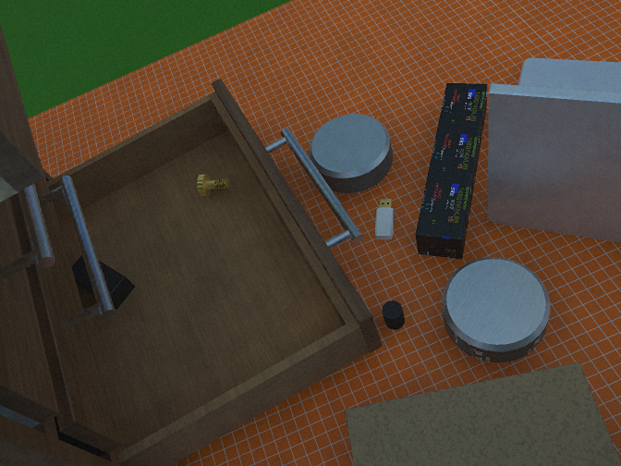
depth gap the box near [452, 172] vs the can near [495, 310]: 3.0 in
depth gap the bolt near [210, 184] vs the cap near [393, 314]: 4.4 in
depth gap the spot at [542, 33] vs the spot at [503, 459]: 10.7 in
